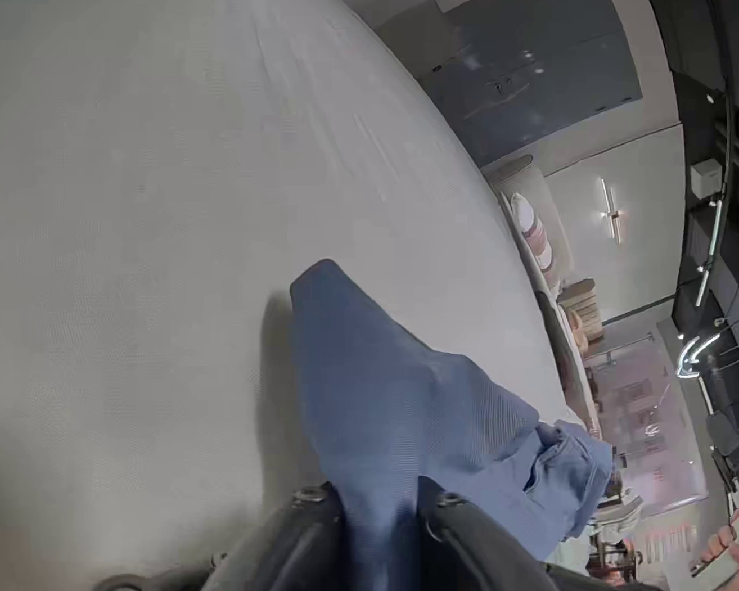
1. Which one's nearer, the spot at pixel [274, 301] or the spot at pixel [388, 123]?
spot at pixel [274, 301]
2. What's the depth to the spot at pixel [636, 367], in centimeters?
511.6
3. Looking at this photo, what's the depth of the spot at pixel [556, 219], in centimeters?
307.9
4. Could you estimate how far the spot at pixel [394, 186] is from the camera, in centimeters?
35.2
